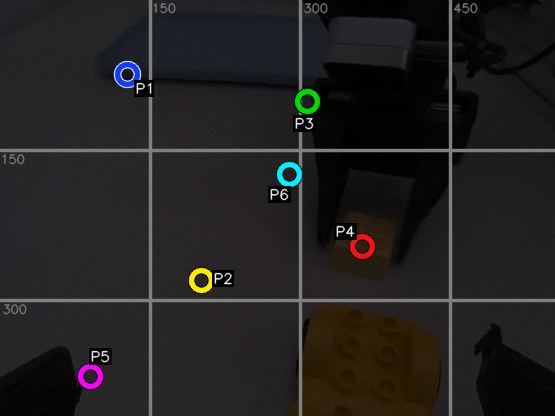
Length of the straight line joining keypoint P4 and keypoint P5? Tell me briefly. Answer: Close to 6.0 in.
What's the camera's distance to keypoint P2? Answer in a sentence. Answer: That's 9.3 in.
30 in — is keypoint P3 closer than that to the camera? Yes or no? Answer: yes
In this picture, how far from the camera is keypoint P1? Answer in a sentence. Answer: I'd estimate 18.3 in.
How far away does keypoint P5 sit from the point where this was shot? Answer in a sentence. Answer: The depth is 7.3 in.
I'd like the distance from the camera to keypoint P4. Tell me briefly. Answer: 9.2 in.
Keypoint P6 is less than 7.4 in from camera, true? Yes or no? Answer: no
